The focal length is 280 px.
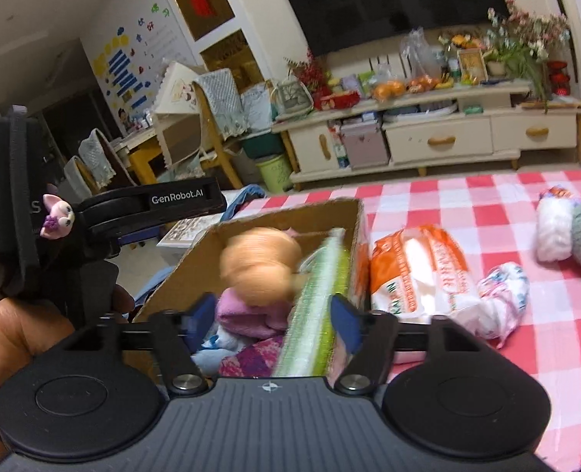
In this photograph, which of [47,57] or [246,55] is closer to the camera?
[246,55]

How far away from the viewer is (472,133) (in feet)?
3.393

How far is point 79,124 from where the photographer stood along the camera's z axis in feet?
9.316

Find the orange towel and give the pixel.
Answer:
[260, 265]

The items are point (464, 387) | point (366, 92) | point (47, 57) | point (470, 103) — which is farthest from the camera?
point (47, 57)

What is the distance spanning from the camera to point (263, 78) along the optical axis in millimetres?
1658

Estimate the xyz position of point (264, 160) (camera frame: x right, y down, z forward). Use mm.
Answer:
(-153, -447, 1703)

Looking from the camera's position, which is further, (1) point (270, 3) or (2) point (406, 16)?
(1) point (270, 3)

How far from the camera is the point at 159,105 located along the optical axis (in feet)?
4.353

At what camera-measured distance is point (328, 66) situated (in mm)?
1410

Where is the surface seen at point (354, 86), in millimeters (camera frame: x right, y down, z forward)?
(326, -737, 1293)

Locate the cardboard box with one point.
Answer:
[351, 217]

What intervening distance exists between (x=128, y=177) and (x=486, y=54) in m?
2.043

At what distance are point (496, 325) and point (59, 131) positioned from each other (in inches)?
167.26

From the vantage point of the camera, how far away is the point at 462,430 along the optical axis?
4.1cm

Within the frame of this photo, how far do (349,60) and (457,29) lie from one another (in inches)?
24.90

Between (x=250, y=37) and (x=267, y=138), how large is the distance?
2.238 feet

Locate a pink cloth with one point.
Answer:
[243,313]

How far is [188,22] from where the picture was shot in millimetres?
1574

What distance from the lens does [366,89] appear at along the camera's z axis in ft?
4.072
